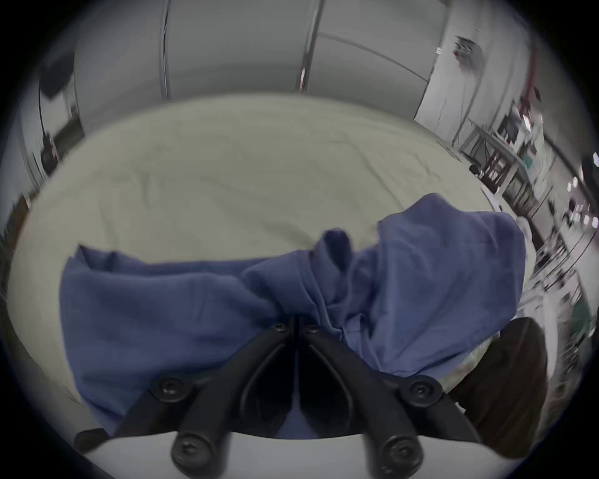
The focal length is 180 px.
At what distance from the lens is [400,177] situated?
8.97 inches

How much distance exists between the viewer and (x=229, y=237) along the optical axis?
5.41 inches

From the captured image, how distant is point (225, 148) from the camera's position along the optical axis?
211 millimetres

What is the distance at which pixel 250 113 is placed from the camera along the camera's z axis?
0.302 m

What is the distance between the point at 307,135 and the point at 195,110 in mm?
323

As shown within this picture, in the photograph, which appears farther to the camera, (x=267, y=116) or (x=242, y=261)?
(x=267, y=116)

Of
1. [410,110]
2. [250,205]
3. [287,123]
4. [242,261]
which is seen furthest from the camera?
[410,110]

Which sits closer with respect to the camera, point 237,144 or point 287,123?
point 237,144

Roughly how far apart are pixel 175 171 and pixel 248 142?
4.36 inches

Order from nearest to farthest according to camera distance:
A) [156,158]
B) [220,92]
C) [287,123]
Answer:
[156,158]
[287,123]
[220,92]

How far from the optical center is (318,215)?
0.536ft

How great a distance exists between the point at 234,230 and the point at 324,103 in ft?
1.662

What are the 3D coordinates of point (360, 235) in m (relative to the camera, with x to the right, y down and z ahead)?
(0.056, -0.004, 0.158)

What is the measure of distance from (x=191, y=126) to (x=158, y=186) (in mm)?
185

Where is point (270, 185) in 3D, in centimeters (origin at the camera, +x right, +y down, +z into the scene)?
(-3.1, -5.7, 17.7)

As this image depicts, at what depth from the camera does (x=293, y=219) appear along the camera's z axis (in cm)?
15.6

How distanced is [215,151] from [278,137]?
97 millimetres

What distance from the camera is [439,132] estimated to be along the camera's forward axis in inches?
59.39

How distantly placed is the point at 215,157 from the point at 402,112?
193.5cm

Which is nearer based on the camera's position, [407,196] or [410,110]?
[407,196]

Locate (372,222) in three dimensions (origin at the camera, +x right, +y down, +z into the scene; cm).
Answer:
(7.3, -1.8, 16.9)

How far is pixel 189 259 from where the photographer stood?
4.79 inches

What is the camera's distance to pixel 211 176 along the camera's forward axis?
0.176 metres
